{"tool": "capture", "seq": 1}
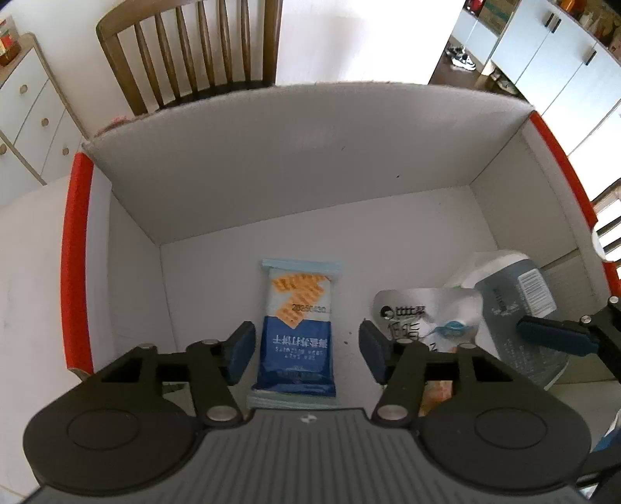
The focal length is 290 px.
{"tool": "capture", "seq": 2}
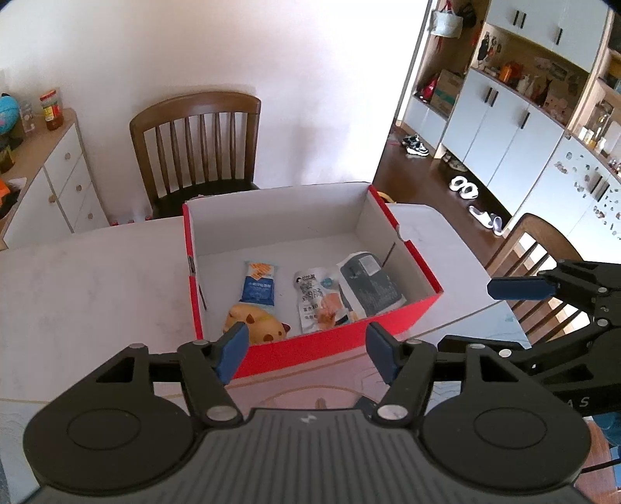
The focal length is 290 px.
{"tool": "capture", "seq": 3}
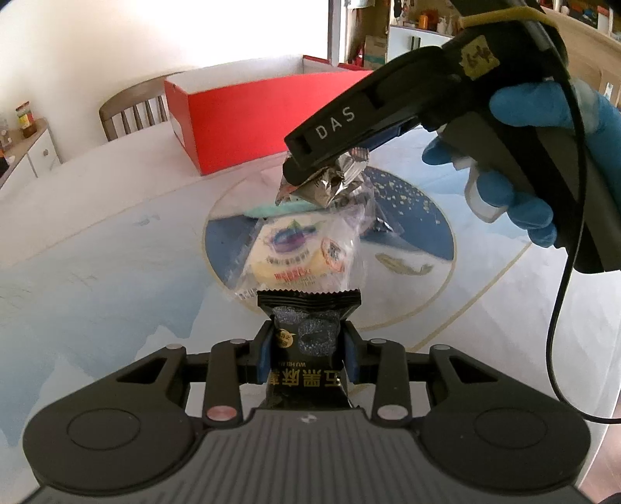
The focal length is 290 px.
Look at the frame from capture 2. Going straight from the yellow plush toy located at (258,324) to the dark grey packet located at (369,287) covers 155 millimeters.
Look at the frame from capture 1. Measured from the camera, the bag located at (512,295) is 150 millimeters away.
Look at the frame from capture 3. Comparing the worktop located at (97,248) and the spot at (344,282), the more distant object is the worktop located at (97,248).
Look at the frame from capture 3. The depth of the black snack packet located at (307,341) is 120 millimeters.
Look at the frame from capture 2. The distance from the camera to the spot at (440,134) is 2197 millimeters.
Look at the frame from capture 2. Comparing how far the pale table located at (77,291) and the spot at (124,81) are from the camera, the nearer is the pale table located at (77,291).
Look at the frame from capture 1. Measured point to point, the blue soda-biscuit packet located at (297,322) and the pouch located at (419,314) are 75 millimeters apart.
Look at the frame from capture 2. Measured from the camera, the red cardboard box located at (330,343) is 310 millimeters away.
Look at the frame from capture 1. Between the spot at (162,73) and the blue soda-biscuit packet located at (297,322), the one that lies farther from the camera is the spot at (162,73).
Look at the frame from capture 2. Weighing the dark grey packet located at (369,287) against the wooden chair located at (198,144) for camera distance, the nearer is the dark grey packet.
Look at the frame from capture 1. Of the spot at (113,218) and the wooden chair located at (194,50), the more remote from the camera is the wooden chair located at (194,50).
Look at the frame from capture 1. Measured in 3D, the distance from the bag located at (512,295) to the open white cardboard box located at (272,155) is 169 millimeters.
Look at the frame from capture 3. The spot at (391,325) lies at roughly 192 millimeters from the camera.
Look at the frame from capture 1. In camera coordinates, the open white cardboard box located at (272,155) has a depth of 137 millimeters.
